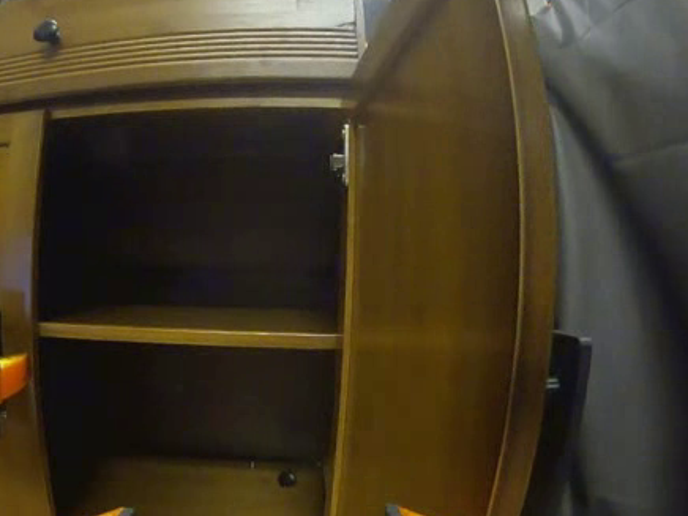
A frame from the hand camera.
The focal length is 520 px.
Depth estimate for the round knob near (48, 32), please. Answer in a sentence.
Relative to the camera, the round knob near (48, 32) sits at a depth of 36.2 centimeters.
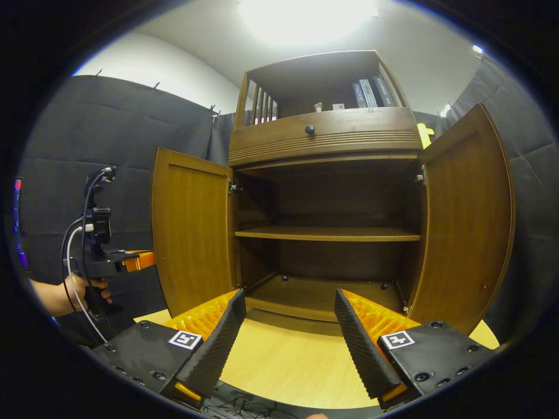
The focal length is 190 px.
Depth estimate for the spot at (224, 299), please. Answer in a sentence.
Relative to the camera, the spot at (224, 299) sits at a depth of 12.1 centimeters.
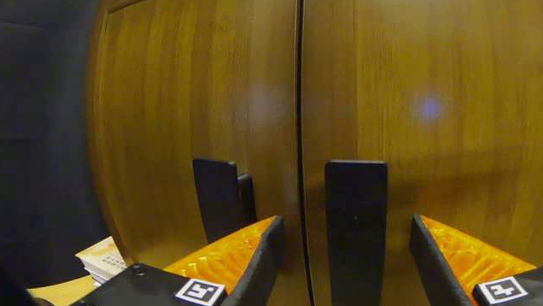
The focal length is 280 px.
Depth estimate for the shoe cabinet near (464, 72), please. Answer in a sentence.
Relative to the camera, the shoe cabinet near (464, 72) sits at a depth of 11.2 centimeters.
